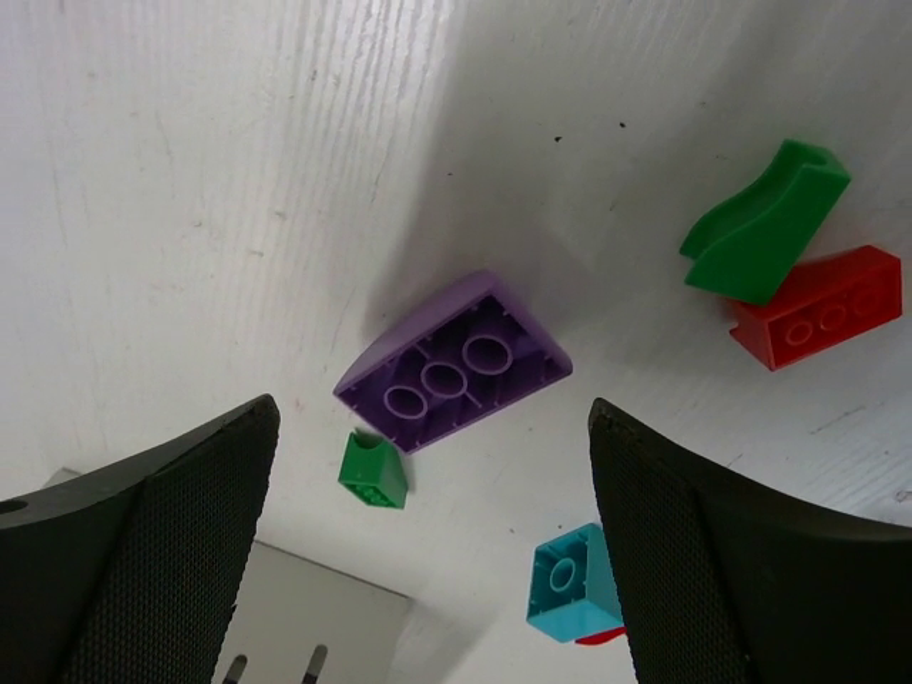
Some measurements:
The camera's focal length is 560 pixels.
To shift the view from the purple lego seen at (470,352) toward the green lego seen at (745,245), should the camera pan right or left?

right

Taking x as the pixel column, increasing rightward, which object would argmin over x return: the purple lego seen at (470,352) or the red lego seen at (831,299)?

the purple lego

